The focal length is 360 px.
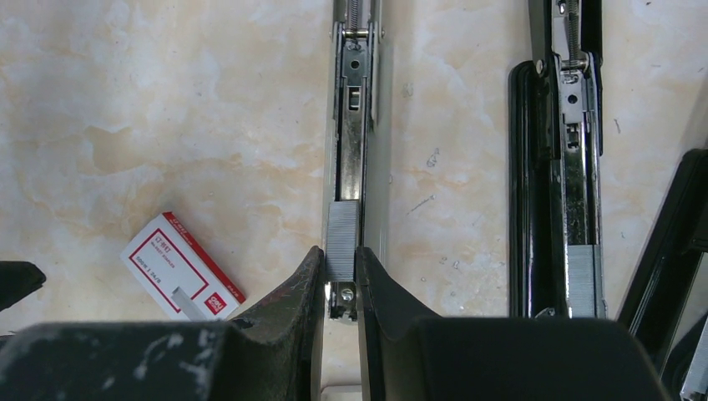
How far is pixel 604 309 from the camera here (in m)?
0.152

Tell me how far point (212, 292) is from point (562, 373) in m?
0.198

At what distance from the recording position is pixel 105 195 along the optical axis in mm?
218

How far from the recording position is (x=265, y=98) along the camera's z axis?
200mm

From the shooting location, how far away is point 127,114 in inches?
8.35

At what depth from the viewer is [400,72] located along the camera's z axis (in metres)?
0.189

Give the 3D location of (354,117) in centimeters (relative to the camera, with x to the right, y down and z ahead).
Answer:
(0.0, -3.9, 16.6)

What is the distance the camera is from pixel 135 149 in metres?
0.213

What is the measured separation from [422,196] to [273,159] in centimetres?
8.5

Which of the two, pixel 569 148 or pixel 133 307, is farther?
pixel 133 307

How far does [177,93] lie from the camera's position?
8.15 inches

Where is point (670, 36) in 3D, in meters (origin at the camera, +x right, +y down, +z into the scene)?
(0.151, -0.080, 0.171)

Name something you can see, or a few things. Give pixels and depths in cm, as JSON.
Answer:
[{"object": "bench", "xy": [125, 109], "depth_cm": 21.2}, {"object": "staples", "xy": [341, 226], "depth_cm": 15.4}, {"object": "black stapler", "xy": [558, 166], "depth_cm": 15.8}, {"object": "grey stapler", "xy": [357, 109], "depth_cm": 16.6}]

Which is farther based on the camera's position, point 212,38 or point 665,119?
point 212,38

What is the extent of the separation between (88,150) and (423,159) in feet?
0.656

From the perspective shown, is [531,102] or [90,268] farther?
[90,268]

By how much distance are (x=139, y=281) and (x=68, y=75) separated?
132mm

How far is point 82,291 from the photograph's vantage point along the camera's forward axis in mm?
224
